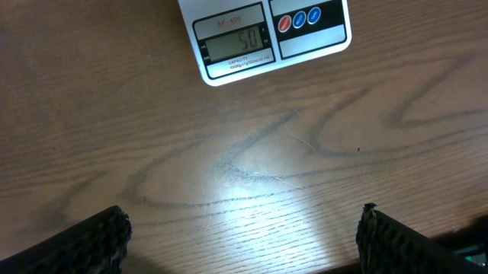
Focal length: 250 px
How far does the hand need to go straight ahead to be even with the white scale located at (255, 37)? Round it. 18 cm
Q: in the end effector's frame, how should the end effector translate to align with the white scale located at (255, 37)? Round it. right 1 cm, up 5 cm
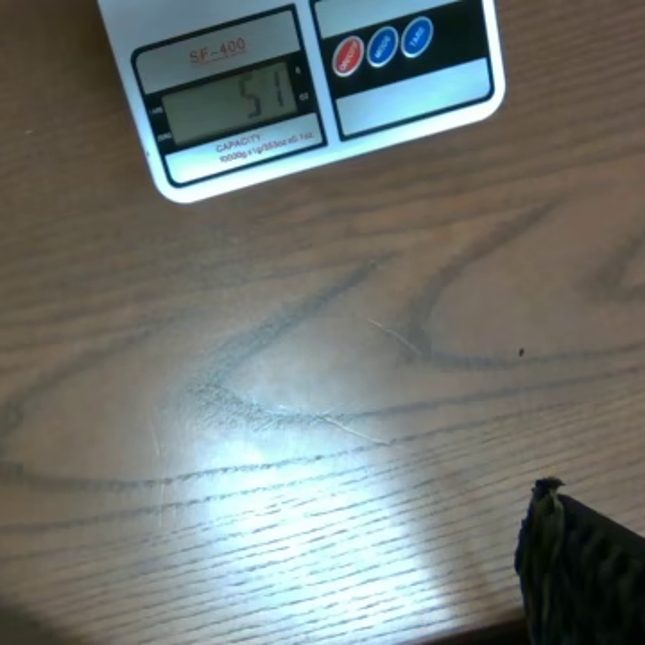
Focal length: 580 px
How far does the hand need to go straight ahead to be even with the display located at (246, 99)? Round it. 18 cm
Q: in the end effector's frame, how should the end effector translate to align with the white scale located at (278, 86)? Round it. right 1 cm, up 5 cm
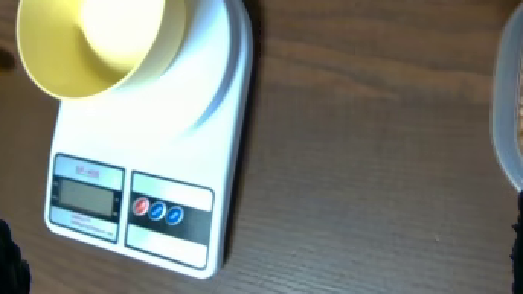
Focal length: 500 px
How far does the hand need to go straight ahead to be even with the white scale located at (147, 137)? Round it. 23 cm
